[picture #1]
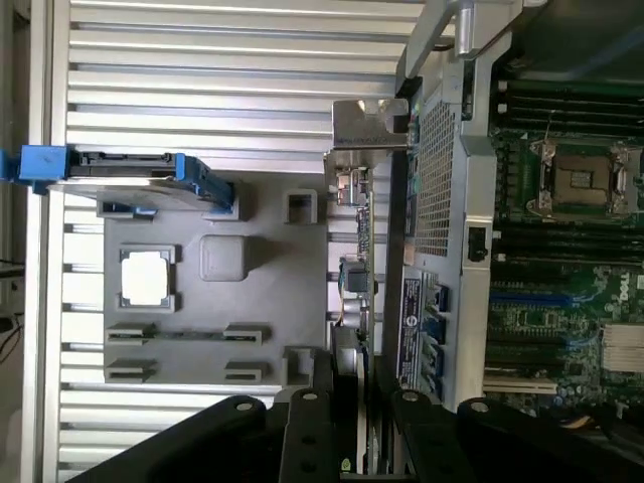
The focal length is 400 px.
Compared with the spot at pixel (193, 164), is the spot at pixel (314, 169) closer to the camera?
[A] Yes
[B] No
B
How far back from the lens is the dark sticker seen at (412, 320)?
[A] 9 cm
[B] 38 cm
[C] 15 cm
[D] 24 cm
B
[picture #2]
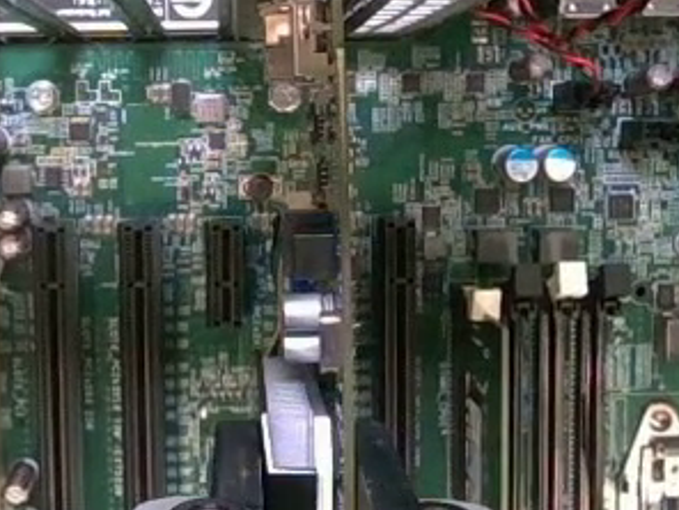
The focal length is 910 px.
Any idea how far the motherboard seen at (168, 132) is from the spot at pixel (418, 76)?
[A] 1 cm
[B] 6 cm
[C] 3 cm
B
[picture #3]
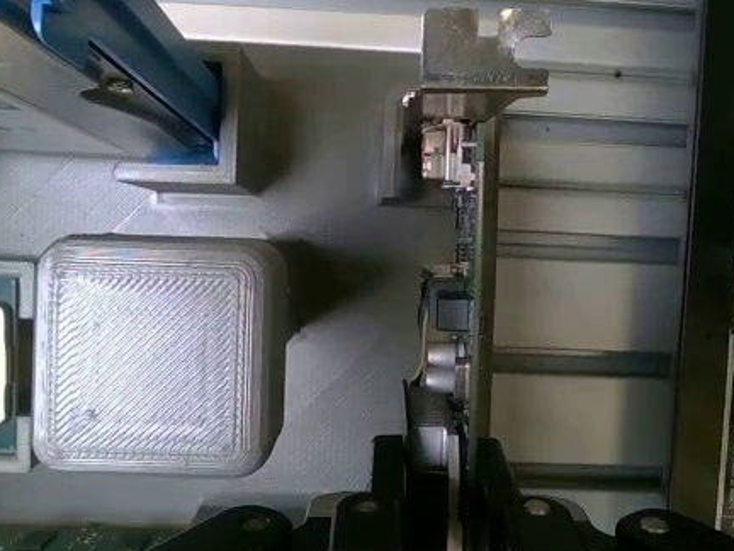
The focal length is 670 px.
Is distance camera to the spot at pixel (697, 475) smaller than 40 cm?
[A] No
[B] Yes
B
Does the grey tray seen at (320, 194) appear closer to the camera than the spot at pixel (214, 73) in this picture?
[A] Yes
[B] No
B
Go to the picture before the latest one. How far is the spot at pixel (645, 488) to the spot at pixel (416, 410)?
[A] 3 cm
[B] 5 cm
B
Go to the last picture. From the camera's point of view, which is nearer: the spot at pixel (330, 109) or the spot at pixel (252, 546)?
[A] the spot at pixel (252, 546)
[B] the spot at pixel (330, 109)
A
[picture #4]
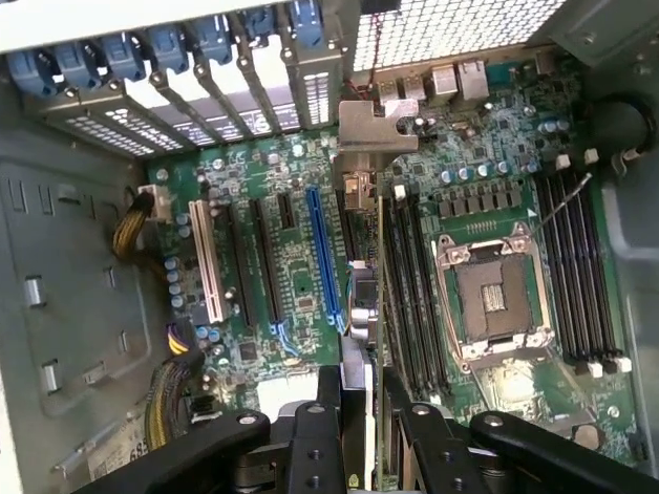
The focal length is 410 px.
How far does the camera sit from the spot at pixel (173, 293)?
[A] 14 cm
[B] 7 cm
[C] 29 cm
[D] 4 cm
C
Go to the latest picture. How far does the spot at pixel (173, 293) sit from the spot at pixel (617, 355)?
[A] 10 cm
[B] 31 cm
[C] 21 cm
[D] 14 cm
B
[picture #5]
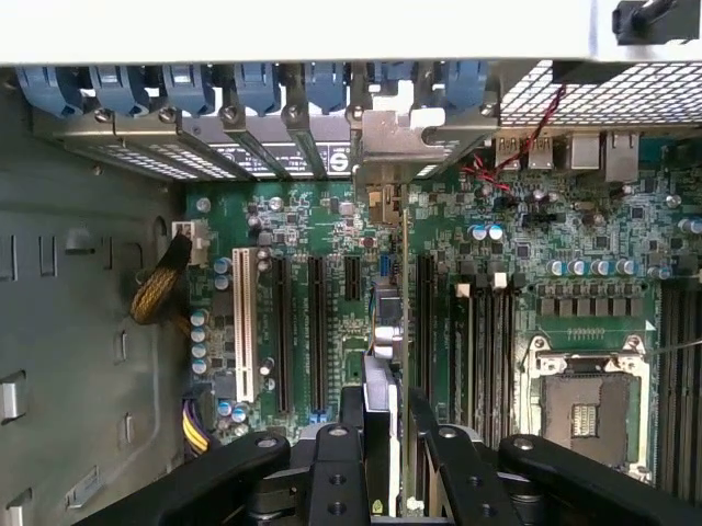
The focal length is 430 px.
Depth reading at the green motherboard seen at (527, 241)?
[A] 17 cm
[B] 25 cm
B
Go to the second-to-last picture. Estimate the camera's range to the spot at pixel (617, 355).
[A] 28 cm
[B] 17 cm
A
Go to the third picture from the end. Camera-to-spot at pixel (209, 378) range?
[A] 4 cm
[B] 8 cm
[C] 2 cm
B
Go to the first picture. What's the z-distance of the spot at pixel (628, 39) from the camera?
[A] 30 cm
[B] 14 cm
A
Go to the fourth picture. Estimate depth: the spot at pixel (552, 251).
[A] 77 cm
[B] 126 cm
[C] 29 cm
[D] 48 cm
C
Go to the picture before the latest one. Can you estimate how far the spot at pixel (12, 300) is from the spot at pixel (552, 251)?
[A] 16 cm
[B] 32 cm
B
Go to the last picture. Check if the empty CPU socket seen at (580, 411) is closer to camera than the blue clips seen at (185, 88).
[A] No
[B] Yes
A
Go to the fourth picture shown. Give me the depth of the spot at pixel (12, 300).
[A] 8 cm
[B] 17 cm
B
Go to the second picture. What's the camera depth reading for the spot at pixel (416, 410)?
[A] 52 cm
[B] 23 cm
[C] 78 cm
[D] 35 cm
B
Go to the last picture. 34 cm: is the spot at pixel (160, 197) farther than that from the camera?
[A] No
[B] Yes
A
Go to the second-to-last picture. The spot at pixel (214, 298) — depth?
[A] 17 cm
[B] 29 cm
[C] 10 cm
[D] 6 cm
B
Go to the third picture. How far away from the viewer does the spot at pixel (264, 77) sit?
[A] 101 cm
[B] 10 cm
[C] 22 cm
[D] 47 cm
C
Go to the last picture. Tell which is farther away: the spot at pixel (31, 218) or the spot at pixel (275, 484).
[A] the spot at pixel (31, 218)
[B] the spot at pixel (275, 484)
A
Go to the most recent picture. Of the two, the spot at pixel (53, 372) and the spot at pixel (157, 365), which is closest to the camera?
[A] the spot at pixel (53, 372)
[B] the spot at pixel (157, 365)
A
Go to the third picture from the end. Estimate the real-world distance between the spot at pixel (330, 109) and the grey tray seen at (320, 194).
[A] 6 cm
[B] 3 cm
B
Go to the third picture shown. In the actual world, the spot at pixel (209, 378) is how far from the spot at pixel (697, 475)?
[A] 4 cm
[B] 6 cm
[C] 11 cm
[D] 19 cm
D
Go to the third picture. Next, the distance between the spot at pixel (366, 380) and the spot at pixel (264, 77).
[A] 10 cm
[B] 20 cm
A
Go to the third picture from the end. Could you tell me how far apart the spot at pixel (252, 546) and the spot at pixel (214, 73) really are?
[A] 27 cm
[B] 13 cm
B
